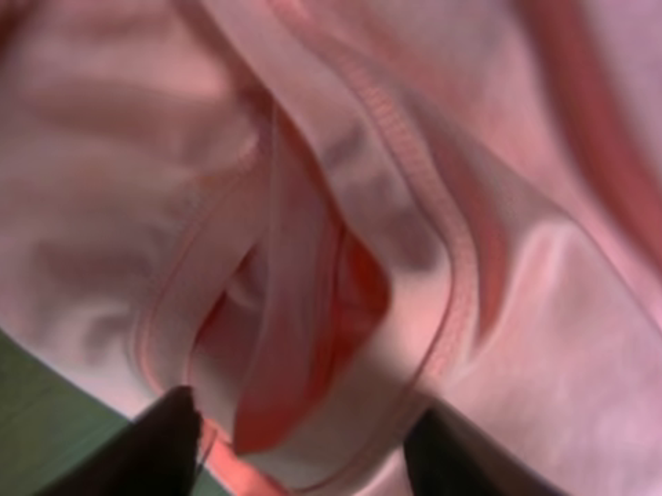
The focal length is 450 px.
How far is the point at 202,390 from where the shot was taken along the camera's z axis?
119mm

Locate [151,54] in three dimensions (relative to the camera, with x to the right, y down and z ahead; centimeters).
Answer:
(-4.3, -4.7, 10.4)

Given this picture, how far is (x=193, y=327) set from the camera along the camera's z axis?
12.0 centimetres

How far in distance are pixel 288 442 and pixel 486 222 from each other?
5.9 centimetres

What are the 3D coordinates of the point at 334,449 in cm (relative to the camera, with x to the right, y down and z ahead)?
(0.1, 4.0, 8.9)

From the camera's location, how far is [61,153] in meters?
0.108

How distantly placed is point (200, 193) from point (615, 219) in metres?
0.103

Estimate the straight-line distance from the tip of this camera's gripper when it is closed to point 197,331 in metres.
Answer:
0.040

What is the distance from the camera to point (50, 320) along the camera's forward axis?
0.414 feet

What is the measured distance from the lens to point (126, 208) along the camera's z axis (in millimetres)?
116

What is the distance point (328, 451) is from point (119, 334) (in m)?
0.073

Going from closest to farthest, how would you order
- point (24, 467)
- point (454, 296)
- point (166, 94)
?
point (454, 296) → point (166, 94) → point (24, 467)

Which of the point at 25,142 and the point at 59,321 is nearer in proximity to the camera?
the point at 25,142

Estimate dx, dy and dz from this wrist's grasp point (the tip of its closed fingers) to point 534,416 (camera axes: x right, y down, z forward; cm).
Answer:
(5.0, 0.1, 0.3)

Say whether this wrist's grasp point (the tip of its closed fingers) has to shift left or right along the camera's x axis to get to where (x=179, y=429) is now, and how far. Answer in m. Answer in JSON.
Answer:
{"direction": "left", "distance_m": 0.021}

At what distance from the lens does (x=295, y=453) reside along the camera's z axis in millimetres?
90

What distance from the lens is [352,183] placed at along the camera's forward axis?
90 mm

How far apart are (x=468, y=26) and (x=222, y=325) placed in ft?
0.301

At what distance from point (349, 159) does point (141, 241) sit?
6.5 centimetres

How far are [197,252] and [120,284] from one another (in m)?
0.026

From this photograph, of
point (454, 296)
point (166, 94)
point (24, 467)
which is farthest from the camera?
point (24, 467)

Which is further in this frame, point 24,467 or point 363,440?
point 24,467

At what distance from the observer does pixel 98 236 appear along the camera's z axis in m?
0.119

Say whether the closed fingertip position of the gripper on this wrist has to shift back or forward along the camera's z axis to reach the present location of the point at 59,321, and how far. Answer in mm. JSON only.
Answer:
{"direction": "forward", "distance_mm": 32}

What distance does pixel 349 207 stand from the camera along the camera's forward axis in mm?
90

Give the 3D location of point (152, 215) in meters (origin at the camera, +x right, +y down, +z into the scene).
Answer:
(-0.048, -0.009, 0.117)

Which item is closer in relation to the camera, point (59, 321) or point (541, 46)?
point (541, 46)
